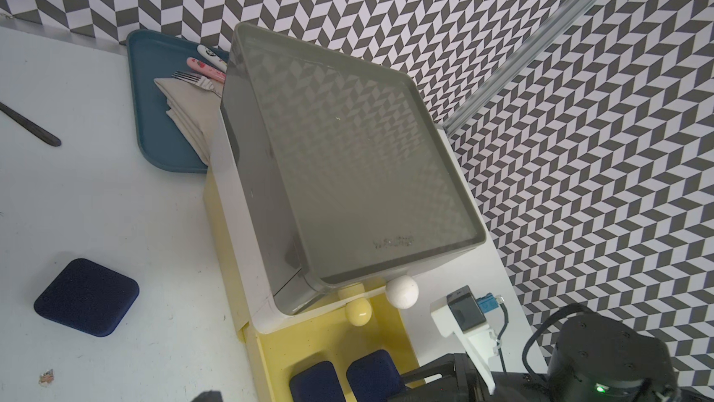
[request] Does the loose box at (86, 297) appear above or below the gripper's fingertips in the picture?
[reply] Above
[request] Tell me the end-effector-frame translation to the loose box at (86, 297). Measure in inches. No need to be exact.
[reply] Left by 9 in; down by 3 in; forward by 6 in
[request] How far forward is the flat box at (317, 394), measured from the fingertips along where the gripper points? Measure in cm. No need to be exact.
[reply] 16 cm
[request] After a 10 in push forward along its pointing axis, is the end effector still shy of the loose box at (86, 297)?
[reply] No
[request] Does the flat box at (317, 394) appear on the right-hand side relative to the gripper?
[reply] No
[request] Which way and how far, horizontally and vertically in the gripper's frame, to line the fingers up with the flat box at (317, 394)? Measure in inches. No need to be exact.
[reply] Left by 1 in; down by 9 in
